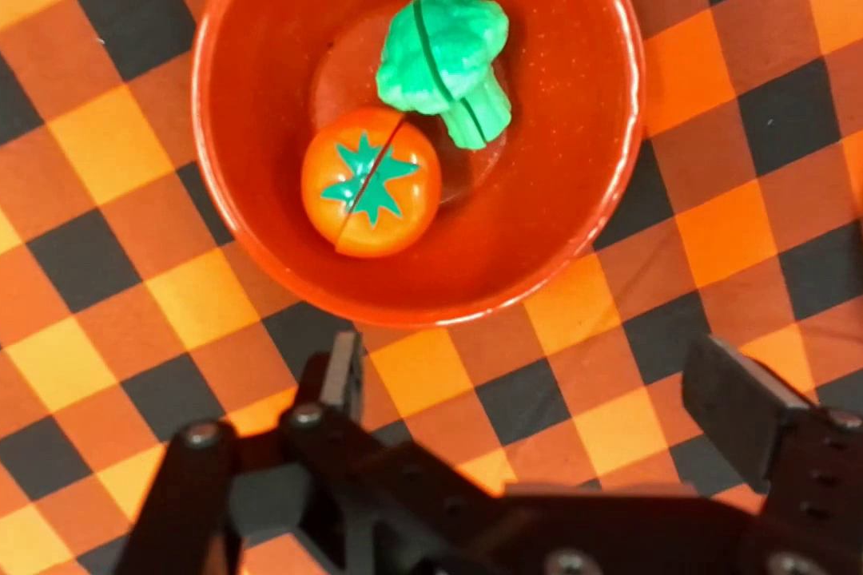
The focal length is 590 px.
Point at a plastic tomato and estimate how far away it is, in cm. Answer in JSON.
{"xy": [372, 174], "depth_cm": 23.6}
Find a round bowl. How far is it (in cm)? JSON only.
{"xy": [287, 53], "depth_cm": 24.9}
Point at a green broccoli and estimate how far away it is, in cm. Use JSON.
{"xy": [447, 33], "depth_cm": 20.6}
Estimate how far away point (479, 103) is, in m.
0.232
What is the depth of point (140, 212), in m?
0.283
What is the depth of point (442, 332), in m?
0.301
